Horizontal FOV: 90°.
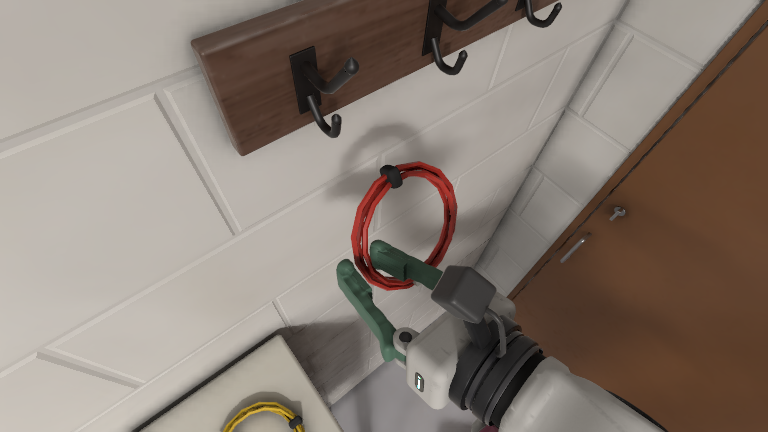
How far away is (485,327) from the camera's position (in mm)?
236

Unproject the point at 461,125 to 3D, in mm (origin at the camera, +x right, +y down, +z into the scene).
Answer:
(119, -139, 593)

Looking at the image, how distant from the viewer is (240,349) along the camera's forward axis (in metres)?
0.65

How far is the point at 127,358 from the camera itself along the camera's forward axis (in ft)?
1.49

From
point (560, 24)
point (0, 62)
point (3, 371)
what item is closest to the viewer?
point (0, 62)

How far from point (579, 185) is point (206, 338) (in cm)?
86.1

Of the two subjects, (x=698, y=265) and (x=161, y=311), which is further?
(x=698, y=265)

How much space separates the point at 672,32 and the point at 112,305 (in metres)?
0.87

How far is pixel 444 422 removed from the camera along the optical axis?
1697mm

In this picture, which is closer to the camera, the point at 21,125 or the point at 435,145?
the point at 21,125

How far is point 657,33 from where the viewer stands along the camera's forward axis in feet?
2.13

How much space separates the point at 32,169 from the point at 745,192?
0.93 meters

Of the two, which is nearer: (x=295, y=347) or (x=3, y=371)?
(x=3, y=371)

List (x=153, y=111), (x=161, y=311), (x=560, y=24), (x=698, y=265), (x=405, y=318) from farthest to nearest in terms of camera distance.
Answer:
1. (x=405, y=318)
2. (x=698, y=265)
3. (x=560, y=24)
4. (x=161, y=311)
5. (x=153, y=111)

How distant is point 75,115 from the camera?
240 mm

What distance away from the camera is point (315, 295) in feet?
2.27

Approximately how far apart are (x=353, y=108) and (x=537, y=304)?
115.6cm

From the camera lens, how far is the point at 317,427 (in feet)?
1.96

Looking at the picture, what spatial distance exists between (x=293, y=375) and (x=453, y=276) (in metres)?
0.52

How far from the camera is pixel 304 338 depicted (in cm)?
82.1

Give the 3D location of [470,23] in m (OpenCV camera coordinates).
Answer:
(0.072, -0.161, 0.324)

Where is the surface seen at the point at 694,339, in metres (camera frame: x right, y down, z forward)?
(0.715, 0.285, 0.892)

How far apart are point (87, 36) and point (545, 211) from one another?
1.06m
